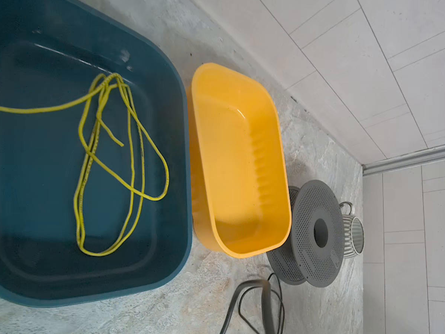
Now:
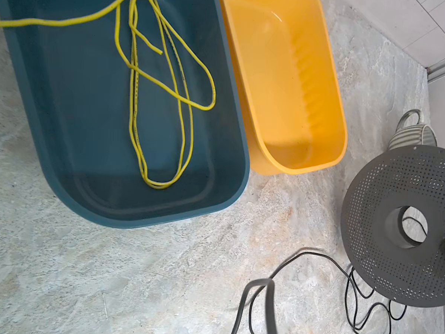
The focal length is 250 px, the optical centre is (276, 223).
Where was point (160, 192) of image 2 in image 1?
[94, 259]
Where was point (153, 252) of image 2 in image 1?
[71, 321]
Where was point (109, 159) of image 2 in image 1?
[44, 223]
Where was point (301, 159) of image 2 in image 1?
[245, 234]
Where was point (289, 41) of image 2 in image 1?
[249, 132]
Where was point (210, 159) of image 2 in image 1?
[155, 229]
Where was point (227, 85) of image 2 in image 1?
[183, 171]
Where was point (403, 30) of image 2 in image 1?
[345, 135]
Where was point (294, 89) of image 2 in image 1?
[248, 171]
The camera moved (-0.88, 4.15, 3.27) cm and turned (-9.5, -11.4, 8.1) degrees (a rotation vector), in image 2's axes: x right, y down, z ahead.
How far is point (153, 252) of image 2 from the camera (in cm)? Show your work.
Same point in image 1: (71, 321)
Lens distortion: small, but non-square pixels can throw off triangulation
Depth ≈ 26.2 cm
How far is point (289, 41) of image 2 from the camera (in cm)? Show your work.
Same point in image 1: (249, 132)
Lens distortion: small, but non-square pixels can throw off triangulation
Depth ≈ 38.6 cm
